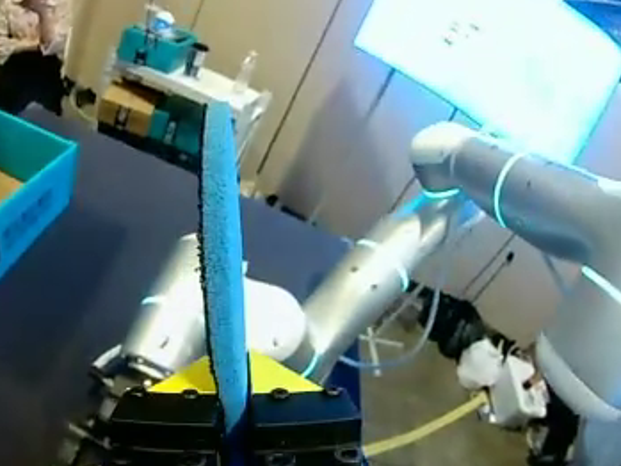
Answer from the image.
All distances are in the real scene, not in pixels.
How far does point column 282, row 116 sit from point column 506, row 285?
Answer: 1.84 m
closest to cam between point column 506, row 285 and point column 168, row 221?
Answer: Point column 168, row 221
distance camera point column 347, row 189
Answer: 2.24 m
